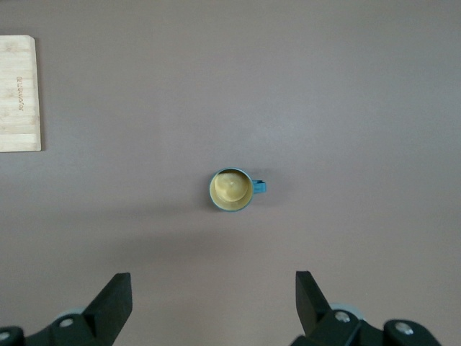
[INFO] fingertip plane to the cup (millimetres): 424
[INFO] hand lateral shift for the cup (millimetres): right 16
